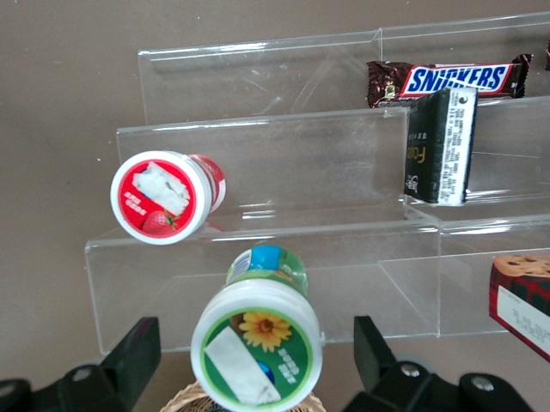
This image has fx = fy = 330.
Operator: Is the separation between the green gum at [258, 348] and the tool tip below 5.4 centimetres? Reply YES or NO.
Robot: YES
